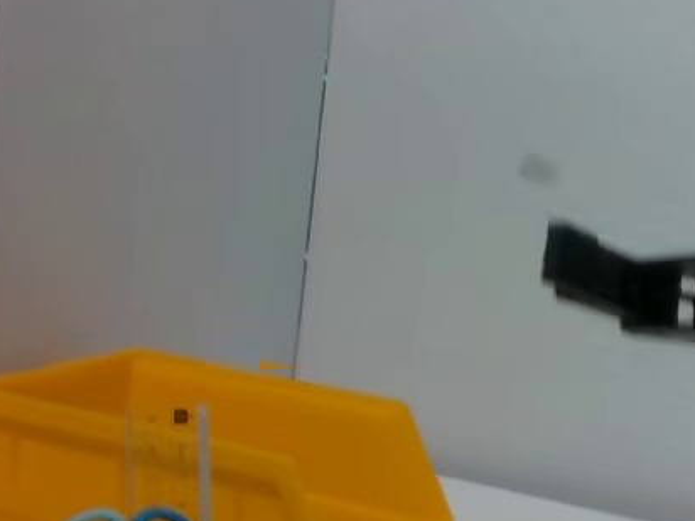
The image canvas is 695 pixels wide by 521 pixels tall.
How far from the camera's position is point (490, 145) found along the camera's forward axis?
85.5 centimetres

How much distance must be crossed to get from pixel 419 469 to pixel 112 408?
0.611ft

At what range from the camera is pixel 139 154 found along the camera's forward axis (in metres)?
0.659

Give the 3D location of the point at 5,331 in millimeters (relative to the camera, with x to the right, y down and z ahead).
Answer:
(-183, 38, 570)

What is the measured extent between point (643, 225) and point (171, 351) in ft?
1.258

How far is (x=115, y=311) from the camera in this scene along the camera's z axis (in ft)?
2.167

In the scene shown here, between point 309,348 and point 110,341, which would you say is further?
point 309,348

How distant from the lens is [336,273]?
90.9cm

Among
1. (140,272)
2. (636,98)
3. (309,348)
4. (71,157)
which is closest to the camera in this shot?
(71,157)

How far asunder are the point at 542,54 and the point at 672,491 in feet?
1.216

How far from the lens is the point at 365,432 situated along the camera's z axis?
57.1 cm

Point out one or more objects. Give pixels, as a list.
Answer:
- clear ruler (167, 462)

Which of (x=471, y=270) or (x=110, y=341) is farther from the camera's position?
(x=471, y=270)

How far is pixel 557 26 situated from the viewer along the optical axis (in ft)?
2.722

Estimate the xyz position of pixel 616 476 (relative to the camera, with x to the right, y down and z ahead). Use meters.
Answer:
(0.220, 0.177, 0.835)

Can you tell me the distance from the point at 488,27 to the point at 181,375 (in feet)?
1.344

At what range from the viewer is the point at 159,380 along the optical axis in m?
0.625

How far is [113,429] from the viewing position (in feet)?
1.582
